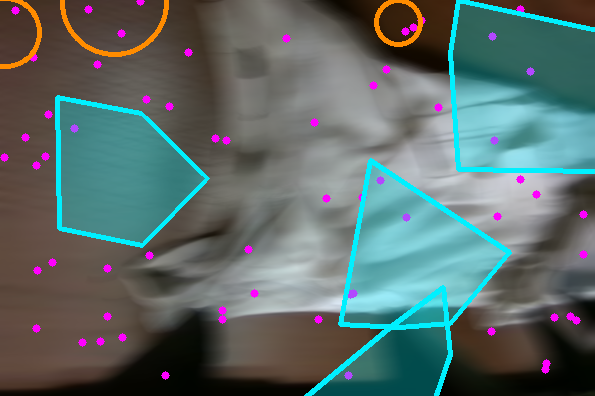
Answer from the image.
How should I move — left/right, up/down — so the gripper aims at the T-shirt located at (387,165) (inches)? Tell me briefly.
Just 1.8 inches right and 0.3 inches up.
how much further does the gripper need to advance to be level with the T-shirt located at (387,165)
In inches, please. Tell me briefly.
3.9 inches along the approach axis.
